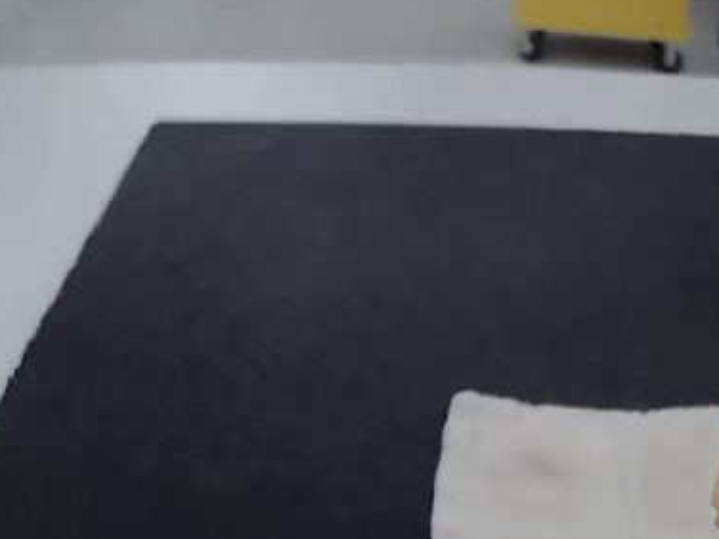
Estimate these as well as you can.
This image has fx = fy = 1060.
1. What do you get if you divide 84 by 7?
84 divided by 7 is 12.
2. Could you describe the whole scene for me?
A large dark cloth or mat is spread over a pale, smooth surface, with a white cloth lying on it at the lower right. Beyond the surface is a grey floor, where the bottom of something yellow on dark wheels can be seen. A small bit of something tan or orange just pokes in at the right edge.
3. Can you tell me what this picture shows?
It shows a white cloth lying on a larger dark cloth or mat that is spread over a pale surface.
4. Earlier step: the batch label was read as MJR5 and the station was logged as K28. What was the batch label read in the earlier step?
The batch label was MJR5.
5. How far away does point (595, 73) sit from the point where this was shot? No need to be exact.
103 centimeters
